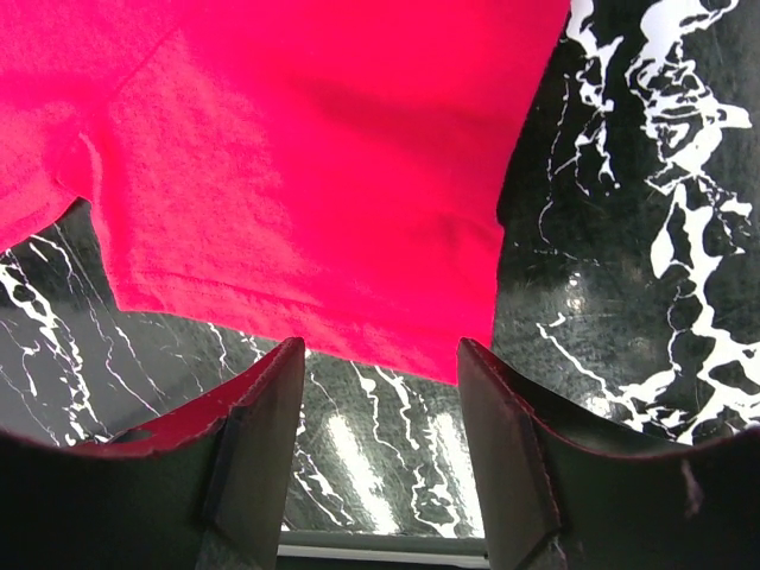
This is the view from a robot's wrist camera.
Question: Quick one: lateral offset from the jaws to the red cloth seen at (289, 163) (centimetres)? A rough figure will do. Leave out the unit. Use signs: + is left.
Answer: +3

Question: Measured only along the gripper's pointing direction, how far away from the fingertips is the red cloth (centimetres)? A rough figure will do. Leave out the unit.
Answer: 6

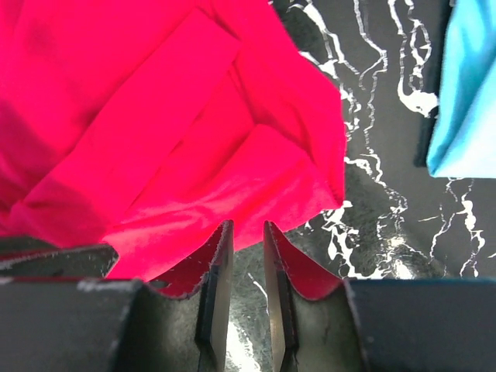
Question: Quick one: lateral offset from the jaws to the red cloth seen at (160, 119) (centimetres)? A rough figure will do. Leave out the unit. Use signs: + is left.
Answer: +5

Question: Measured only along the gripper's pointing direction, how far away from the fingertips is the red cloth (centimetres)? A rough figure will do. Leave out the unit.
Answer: 7

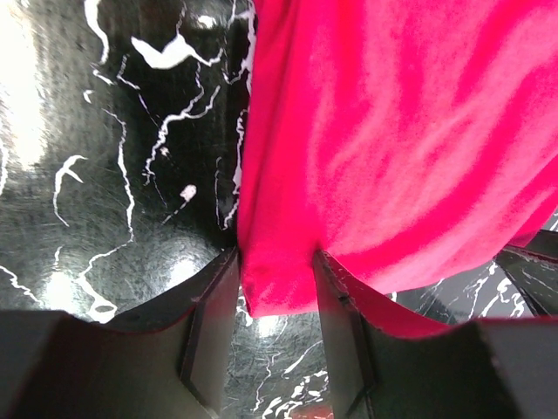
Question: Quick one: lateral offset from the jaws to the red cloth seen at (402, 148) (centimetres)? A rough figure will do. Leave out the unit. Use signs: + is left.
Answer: -5

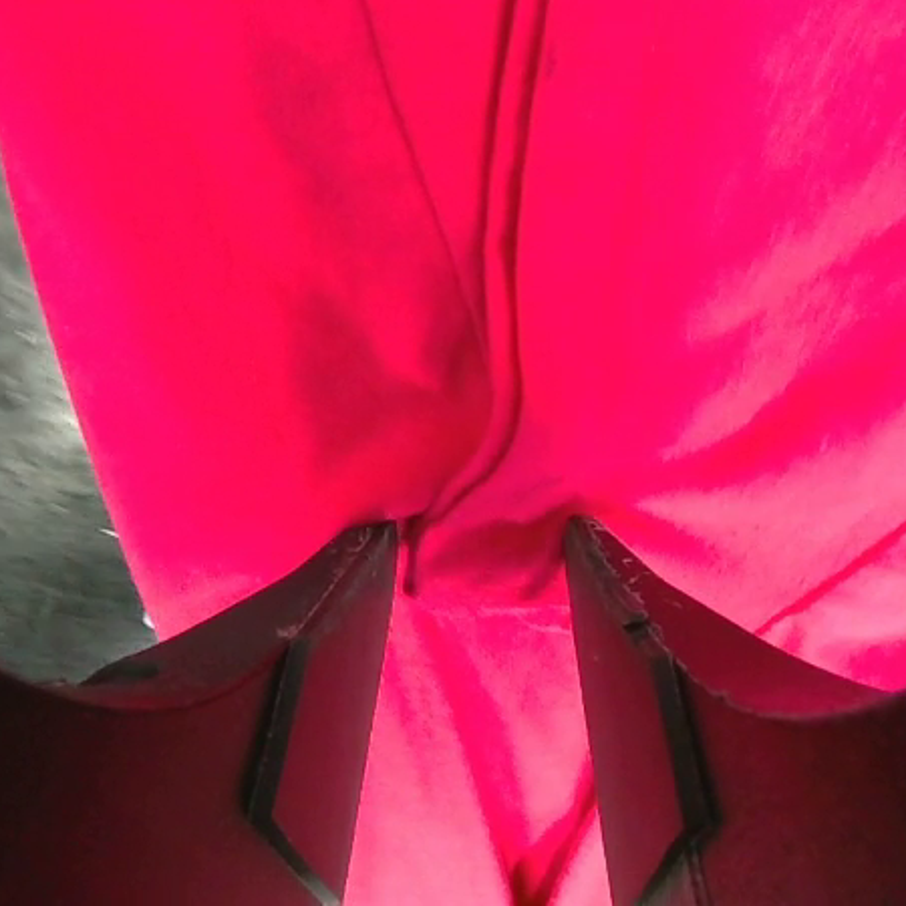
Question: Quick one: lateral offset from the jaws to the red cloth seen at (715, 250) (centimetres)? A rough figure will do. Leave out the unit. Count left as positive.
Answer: -4

